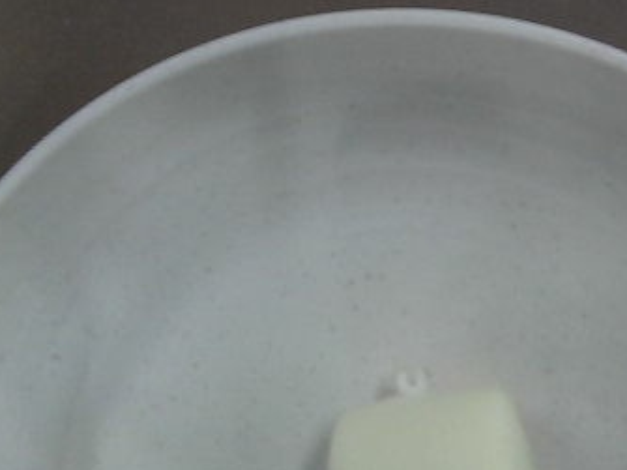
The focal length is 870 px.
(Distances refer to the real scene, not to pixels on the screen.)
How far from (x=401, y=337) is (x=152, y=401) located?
52 mm

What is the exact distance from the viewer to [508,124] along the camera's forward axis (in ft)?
0.52

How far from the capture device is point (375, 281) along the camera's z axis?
17.1cm

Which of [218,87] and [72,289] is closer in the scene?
[218,87]

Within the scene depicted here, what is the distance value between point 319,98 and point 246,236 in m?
0.03

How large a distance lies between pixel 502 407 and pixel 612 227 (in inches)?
1.62

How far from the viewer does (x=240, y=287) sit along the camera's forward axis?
17.6 centimetres

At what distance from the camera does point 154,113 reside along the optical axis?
158 millimetres

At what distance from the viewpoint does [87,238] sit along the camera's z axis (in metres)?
0.17

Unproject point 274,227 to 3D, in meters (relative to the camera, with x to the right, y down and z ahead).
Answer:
(-0.008, -0.002, 0.173)

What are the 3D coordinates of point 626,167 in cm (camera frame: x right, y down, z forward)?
(5.7, -1.2, 15.2)

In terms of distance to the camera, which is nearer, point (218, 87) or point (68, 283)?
point (218, 87)

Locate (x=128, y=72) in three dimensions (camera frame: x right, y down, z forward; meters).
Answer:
(-0.038, -0.034, 0.182)

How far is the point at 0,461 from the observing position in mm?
182

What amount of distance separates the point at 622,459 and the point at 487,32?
86mm

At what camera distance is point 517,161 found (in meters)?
0.16

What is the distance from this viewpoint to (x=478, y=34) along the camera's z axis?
0.462ft

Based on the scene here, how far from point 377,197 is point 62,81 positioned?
0.07 m

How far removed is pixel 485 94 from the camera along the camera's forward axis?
15.4 cm

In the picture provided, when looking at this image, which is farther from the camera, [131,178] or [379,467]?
[131,178]

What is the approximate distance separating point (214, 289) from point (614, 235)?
79 mm
